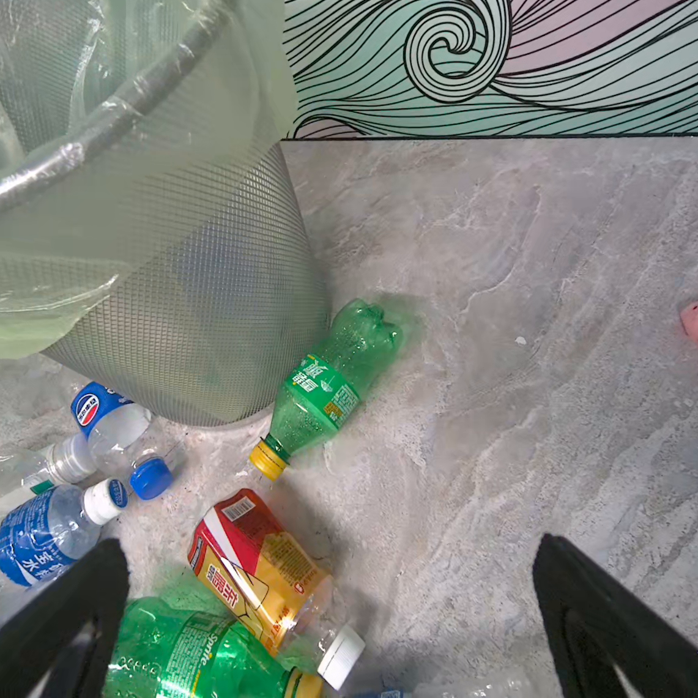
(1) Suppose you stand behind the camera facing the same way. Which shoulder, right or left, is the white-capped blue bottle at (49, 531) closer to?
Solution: Left.
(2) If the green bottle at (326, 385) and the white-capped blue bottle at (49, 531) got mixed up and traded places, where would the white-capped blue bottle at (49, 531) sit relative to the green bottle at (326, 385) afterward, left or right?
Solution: Right.
